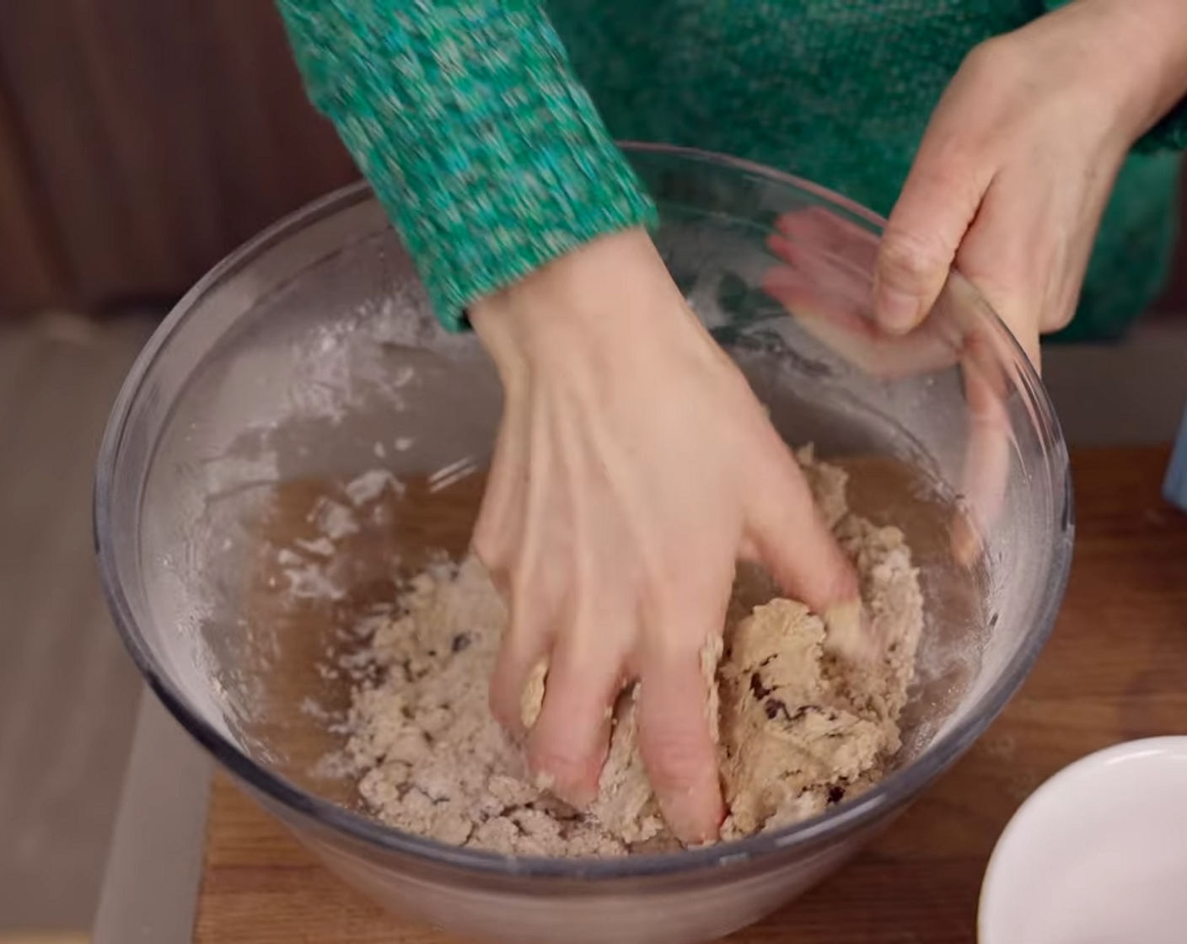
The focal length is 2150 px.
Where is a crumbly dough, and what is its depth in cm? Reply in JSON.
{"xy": [755, 710], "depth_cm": 69.8}
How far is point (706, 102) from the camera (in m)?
0.88
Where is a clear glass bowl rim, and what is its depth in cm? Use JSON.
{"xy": [499, 862], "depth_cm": 59.1}
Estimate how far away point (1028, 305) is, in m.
0.73
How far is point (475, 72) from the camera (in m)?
0.63
